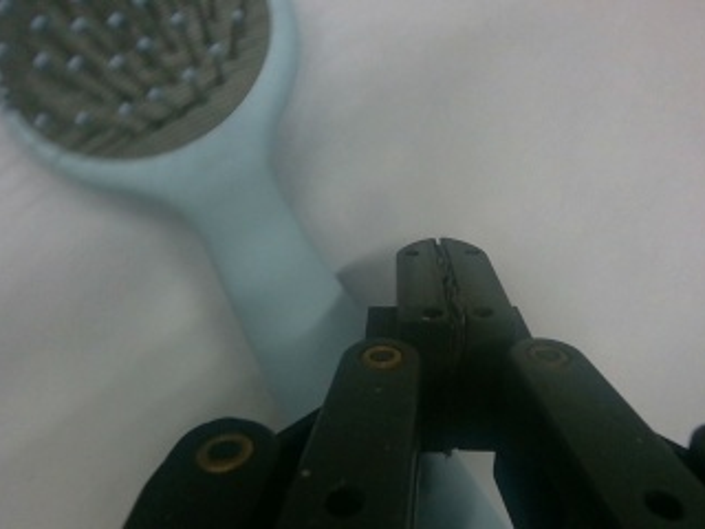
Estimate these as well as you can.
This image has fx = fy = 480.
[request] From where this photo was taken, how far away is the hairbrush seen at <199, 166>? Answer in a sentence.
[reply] The estimated depth of the hairbrush seen at <199, 166> from the camera is 3.6 inches.
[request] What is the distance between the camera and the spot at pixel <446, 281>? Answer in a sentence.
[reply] Relative to the camera, the spot at pixel <446, 281> sits at a depth of 3.4 inches.
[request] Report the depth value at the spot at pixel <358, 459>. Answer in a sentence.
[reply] The depth at the spot at pixel <358, 459> is 2.1 inches.
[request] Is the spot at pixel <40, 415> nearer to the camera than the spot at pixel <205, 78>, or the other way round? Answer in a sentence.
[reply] Out of the spot at pixel <205, 78> and the spot at pixel <40, 415>, closest to the camera is the spot at pixel <205, 78>.
